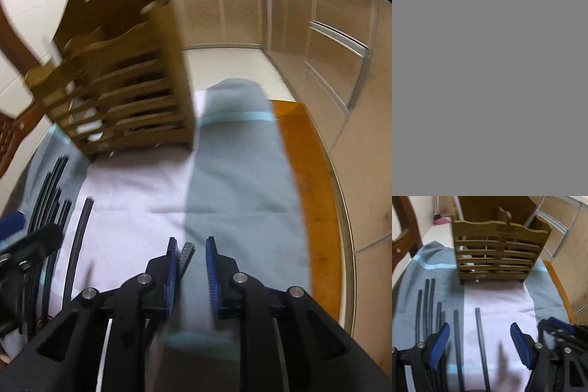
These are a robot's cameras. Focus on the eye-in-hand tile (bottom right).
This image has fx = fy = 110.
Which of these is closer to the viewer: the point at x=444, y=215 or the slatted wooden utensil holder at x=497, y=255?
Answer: slatted wooden utensil holder at x=497, y=255
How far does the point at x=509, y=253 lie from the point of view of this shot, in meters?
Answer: 0.163
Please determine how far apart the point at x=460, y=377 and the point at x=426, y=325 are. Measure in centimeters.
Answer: 10.4
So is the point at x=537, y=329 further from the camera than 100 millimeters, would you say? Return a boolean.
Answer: true
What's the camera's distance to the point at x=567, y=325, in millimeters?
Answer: 141
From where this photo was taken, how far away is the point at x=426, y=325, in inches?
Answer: 6.2
